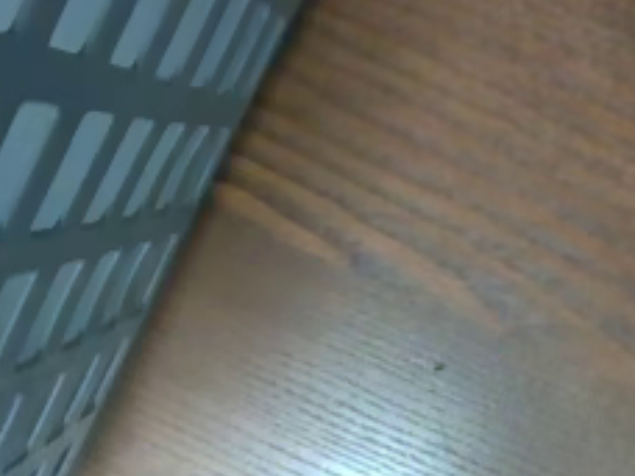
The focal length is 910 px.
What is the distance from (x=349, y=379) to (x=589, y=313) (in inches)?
3.53

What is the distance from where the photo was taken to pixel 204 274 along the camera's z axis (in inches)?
13.53

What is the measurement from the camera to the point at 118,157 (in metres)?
0.221

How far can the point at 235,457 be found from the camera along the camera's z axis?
0.342m

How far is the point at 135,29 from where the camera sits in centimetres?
19.8

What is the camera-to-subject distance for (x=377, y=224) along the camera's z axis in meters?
0.326

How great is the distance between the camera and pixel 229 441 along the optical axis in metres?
0.342

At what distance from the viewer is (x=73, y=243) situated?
22.3 cm

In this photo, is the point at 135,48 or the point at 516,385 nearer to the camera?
the point at 135,48

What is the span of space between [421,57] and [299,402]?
0.131 metres

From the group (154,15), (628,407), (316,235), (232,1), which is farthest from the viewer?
(316,235)

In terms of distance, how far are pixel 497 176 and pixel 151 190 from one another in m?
0.121

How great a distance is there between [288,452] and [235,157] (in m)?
0.109

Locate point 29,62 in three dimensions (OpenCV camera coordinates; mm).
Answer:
(-46, -29, 166)

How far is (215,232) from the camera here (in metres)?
0.342

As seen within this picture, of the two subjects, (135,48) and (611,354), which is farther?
(611,354)

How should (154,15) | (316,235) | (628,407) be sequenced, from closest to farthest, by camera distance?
(154,15) → (628,407) → (316,235)

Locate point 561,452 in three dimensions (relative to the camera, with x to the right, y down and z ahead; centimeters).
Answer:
(8.6, 7.6, 30.9)

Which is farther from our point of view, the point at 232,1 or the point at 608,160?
the point at 608,160

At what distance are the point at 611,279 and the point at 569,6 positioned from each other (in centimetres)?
9.5

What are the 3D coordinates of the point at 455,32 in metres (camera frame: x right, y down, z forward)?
(0.049, -0.071, 0.318)

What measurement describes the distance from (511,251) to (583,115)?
0.053m

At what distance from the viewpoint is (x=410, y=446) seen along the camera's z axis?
1.063 feet
